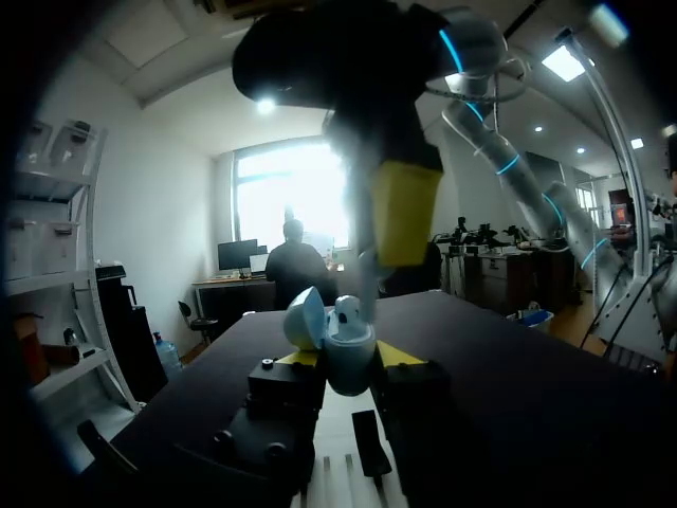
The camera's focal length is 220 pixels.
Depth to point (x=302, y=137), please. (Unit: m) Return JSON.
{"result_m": 2.704}

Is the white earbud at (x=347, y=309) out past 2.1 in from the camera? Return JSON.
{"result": true}

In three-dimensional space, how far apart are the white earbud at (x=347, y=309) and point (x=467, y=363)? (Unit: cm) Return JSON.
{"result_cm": 28.0}

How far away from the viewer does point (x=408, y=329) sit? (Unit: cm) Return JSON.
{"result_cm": 44.9}

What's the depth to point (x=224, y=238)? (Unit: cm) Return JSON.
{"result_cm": 269.2}

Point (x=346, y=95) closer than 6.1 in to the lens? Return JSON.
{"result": true}

